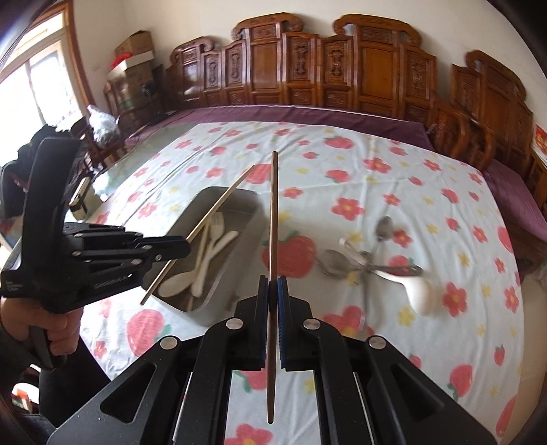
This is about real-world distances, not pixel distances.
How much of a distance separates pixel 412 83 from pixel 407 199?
0.978m

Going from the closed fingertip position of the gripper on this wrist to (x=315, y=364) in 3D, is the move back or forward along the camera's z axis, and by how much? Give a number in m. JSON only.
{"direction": "back", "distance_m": 0.063}

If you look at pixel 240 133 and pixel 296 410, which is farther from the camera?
pixel 240 133

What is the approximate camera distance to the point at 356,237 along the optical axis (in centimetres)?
31.3

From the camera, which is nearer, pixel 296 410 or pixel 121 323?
pixel 296 410

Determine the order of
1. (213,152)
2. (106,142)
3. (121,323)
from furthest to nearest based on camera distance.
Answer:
1. (106,142)
2. (213,152)
3. (121,323)

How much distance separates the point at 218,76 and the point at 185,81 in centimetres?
38.1

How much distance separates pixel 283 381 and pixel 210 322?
115 millimetres

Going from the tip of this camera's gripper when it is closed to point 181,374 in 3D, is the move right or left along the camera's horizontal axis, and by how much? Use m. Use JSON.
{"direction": "left", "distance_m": 0.035}

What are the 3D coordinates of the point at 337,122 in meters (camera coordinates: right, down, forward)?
(0.319, -0.530, 0.893)

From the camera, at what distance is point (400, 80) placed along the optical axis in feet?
2.522

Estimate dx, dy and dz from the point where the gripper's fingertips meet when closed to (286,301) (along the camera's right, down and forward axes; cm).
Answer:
(0.6, -0.3, -3.4)

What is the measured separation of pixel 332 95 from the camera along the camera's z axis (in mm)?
1019

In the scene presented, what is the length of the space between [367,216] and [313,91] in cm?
108.6

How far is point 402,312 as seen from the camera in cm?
22.4

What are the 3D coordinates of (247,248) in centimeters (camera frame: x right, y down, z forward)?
(-3.4, 2.4, 29.2)

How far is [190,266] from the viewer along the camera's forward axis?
0.312 m

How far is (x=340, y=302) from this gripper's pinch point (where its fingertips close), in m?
0.158

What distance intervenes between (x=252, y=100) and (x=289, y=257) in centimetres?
134.8

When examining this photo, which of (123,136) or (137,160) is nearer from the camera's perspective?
(137,160)

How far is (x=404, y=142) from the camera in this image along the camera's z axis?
726 millimetres

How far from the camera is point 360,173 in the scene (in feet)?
1.371

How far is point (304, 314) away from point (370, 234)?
0.873 ft

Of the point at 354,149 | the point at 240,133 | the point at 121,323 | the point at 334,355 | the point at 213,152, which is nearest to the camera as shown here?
the point at 334,355

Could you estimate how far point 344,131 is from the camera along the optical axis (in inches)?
22.27

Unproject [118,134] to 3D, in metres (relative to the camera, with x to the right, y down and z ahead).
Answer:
(-1.347, -0.850, 1.337)

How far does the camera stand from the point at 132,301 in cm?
27.8
